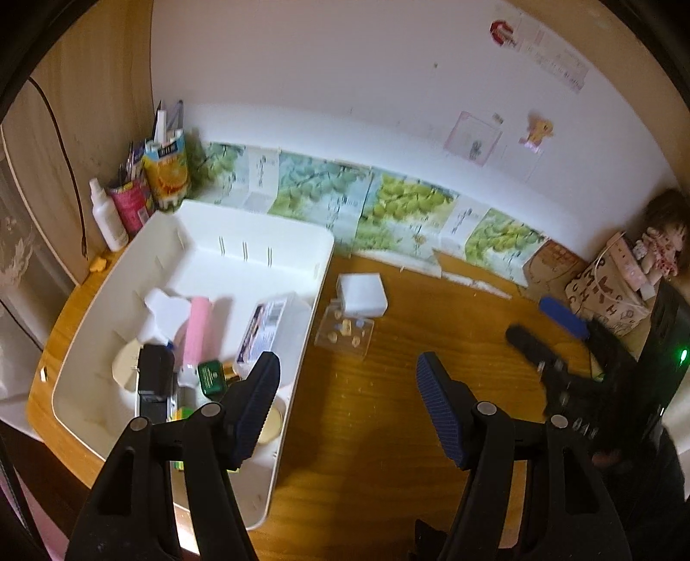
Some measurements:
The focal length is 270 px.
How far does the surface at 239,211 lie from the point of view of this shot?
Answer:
approximately 29.6 centimeters
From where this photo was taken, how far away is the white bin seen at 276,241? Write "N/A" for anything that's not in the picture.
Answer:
approximately 32.6 centimeters
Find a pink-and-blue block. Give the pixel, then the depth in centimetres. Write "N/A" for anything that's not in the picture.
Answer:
N/A
